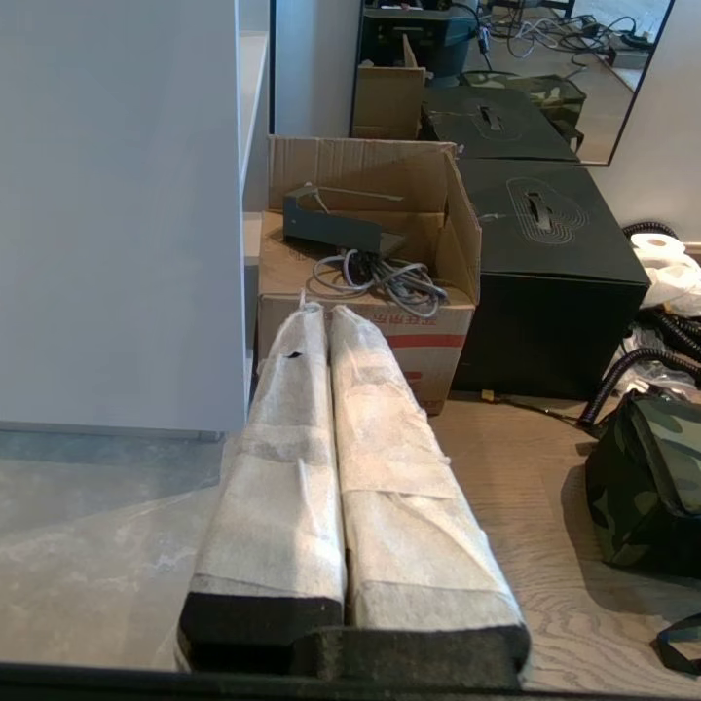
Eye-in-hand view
Tell me how wide the black box @ (541, 274) is. Use centimeters. 23.8 cm.
Which one's further back, the black box @ (541, 274) or the white cabinet? The black box.
Distance of the open cardboard box @ (438, 330) from the lens, in centimeters? 90.5 cm.
